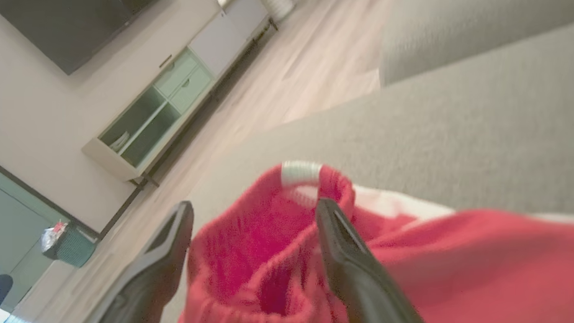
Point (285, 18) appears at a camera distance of 10.4 ft.
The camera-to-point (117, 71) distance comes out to 7.2 ft.
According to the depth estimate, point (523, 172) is 0.5 ft from the camera.
